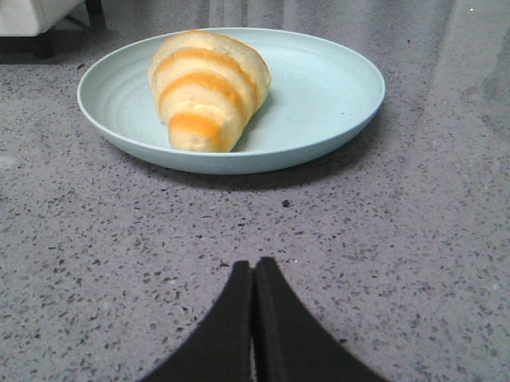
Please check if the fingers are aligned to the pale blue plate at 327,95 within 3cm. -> Nope
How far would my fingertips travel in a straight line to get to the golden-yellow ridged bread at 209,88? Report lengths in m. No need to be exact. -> The Euclidean distance from the gripper fingertips to the golden-yellow ridged bread at 209,88 is 0.14m.
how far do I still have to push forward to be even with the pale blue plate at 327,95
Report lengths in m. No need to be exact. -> The approach-axis offset between the TCP and the pale blue plate at 327,95 is 0.20m.
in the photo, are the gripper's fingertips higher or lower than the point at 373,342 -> In the photo, the gripper's fingertips appear higher than the point at 373,342.
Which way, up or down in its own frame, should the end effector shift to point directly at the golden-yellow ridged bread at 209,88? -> To aim directly at the golden-yellow ridged bread at 209,88, the end effector must shift, in its own frame, up.
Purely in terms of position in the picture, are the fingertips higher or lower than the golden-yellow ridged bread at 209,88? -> The fingertips are lower in the picture.
